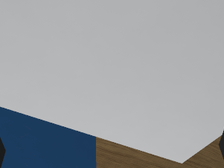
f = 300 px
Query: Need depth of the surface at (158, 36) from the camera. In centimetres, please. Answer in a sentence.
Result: The camera is separated from the surface at (158, 36) by 37.3 cm.
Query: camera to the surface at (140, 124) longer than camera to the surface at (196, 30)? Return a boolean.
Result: True
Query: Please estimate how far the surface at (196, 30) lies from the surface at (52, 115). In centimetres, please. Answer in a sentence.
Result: The segment joining the surface at (196, 30) and the surface at (52, 115) has a length of 24.7 cm.
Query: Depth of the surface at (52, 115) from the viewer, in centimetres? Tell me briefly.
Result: The surface at (52, 115) sits 47.1 cm from the camera.
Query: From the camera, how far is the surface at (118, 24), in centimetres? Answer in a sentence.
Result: From the viewpoint of this photo, the surface at (118, 24) is 35.8 cm away.
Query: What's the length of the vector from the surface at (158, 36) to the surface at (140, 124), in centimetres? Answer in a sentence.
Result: The actual distance between the surface at (158, 36) and the surface at (140, 124) is close to 17.6 cm.
